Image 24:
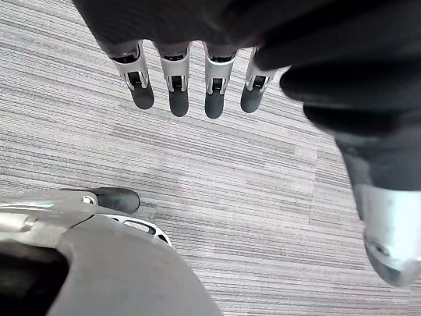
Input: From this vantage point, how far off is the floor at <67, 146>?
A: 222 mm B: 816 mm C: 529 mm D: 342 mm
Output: C
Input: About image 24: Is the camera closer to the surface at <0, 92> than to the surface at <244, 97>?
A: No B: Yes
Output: A
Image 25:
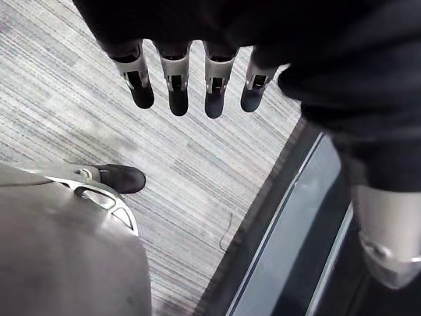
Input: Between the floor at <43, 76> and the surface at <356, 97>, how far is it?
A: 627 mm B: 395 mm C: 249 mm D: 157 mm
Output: A
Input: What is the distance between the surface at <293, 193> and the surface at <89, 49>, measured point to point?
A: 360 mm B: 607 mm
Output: B
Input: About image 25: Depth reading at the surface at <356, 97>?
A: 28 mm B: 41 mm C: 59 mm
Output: C
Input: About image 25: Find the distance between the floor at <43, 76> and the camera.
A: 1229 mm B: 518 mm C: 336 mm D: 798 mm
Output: B
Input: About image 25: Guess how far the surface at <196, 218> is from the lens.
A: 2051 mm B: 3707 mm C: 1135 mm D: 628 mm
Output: D
